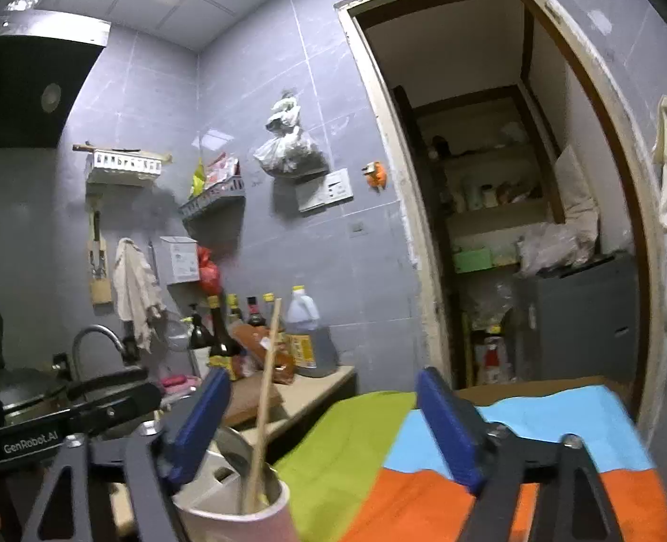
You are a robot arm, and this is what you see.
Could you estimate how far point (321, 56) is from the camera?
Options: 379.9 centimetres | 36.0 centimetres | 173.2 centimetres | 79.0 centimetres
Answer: 79.0 centimetres
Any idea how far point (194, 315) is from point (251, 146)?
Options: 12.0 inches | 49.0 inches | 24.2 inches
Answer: 24.2 inches
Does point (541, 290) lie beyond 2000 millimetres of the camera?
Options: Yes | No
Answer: No
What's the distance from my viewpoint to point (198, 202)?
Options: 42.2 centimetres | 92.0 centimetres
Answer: 92.0 centimetres
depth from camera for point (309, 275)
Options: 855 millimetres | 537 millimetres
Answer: 855 millimetres
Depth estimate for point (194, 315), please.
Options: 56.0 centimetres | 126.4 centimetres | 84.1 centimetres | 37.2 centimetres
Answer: 84.1 centimetres
